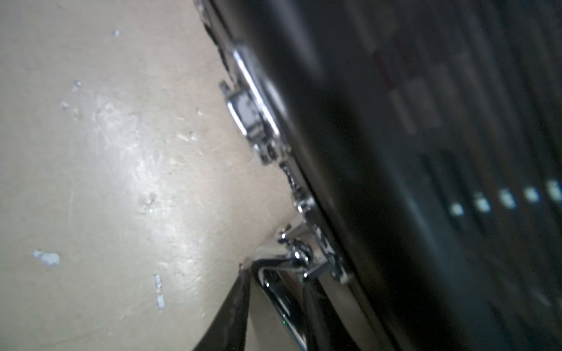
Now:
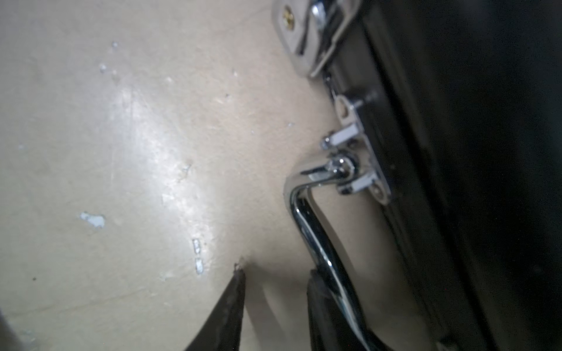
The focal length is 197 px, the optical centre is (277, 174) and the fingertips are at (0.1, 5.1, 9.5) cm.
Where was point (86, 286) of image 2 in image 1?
[36, 328]
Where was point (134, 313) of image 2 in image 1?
out of view
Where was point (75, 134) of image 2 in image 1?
[31, 170]
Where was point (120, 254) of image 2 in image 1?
[75, 293]
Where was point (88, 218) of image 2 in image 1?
[42, 255]
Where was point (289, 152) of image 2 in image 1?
[252, 186]
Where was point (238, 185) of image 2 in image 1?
[201, 219]
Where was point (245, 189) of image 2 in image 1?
[209, 223]
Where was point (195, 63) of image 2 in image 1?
[159, 102]
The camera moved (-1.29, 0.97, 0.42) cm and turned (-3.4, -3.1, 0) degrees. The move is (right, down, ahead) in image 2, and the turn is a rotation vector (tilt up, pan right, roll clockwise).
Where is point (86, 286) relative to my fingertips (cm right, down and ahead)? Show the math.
Match in image 1: (36, 328)
Lens distortion: small, but non-square pixels can throw off triangulation
Estimated depth ~ 9.7 cm
Right of the camera ~ -9.5 cm
Down from the camera ~ 5.2 cm
From the fingertips = (right, down, depth) - fingertips = (-9.5, 5.2, 9.7) - (0.1, 5.1, 9.5) = (-9.6, 0.1, 0.2) cm
Would closing now pinch that exact spot? no
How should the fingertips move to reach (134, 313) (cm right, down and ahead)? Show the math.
Match in image 1: out of view, so can't triangulate
Estimated depth ~ 10.0 cm
Right of the camera ~ -7.3 cm
Down from the camera ~ 6.6 cm
From the fingertips = (right, down, depth) - fingertips = (-7.3, 6.6, 10.0) - (0.1, 5.1, 9.5) = (-7.4, 1.5, 0.5) cm
Would closing now pinch that exact spot? no
